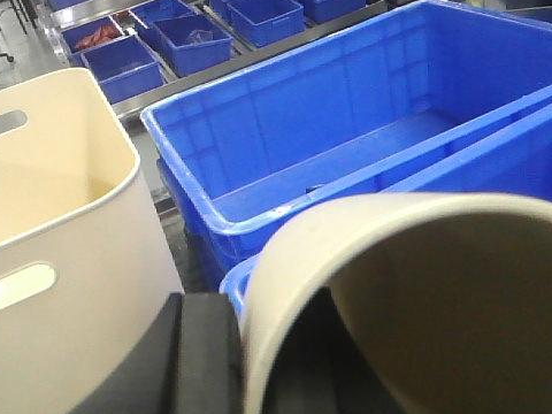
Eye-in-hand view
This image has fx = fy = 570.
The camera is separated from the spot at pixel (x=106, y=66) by 121.5 inches.
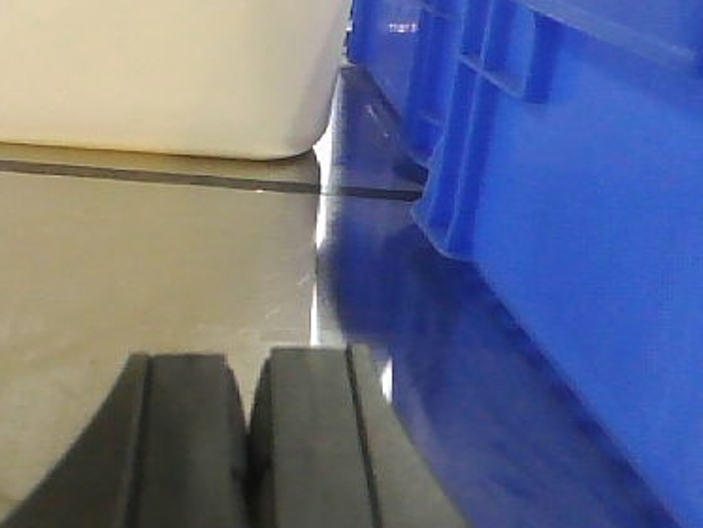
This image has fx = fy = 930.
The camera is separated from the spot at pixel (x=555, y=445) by 11.8 inches.
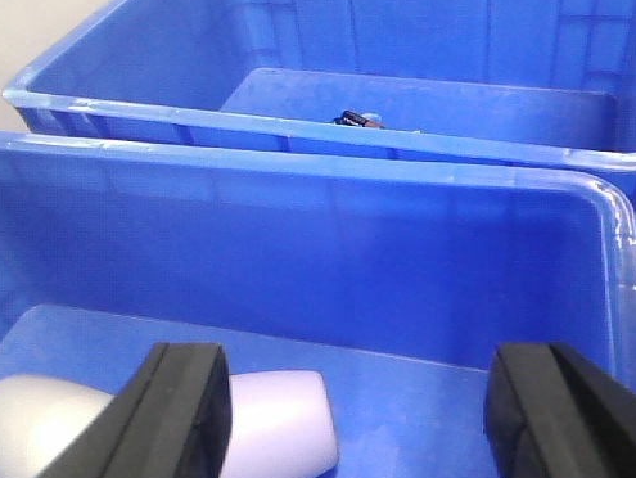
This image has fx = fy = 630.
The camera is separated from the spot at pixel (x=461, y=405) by 15.5 inches.
